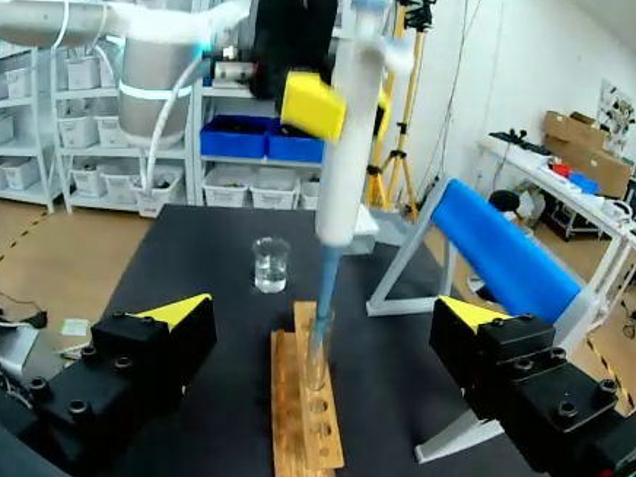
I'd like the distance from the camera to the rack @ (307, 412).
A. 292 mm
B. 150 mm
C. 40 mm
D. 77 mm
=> A
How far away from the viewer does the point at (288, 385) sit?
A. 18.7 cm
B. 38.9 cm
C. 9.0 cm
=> B
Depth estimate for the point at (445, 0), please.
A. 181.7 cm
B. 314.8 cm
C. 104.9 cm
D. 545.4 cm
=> A
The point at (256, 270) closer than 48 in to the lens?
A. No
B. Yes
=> B
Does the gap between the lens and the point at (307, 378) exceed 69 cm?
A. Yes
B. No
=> B
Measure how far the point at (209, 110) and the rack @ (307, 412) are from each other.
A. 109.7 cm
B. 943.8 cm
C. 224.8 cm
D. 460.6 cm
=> C
